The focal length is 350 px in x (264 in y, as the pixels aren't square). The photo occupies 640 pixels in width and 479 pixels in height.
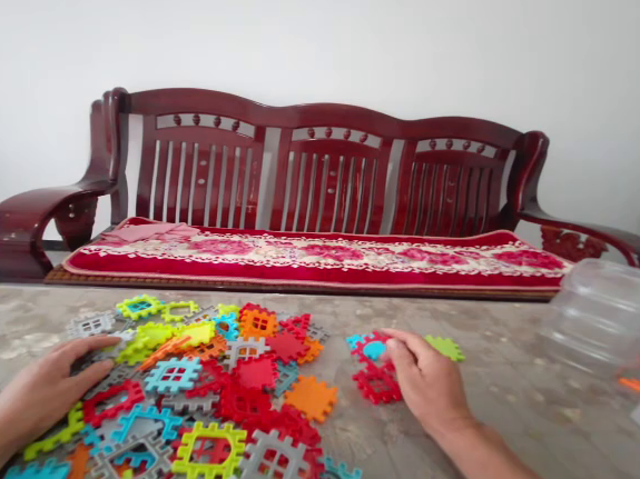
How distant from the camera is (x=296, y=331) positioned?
513 mm

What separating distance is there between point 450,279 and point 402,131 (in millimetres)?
774

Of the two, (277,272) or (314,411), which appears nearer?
(314,411)

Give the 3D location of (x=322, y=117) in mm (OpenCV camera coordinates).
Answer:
(8, -612, 1270)

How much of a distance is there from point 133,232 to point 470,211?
1.327 meters

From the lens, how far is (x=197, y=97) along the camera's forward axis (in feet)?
3.772

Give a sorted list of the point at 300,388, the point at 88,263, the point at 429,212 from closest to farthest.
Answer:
1. the point at 300,388
2. the point at 88,263
3. the point at 429,212

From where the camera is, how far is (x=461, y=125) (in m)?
1.419

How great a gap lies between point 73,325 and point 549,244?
1564 millimetres

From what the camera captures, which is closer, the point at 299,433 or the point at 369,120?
the point at 299,433

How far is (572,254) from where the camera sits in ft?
4.405

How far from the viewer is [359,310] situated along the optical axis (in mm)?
606

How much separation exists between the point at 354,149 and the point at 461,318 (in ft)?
3.119

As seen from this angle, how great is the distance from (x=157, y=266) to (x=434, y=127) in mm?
1228

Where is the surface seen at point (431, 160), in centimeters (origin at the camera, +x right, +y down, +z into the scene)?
(44.2, -43.0, 142.1)

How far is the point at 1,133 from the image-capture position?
1403 mm

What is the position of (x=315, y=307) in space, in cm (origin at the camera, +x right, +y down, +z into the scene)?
(-1.1, 14.8, 60.3)

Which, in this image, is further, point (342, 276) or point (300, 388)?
point (342, 276)

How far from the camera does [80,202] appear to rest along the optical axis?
3.227 ft

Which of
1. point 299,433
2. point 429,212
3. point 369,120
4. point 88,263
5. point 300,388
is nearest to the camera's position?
point 299,433

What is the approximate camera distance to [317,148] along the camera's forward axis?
4.314ft

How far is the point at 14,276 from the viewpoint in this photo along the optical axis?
789 mm

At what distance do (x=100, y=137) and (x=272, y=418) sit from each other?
1231mm
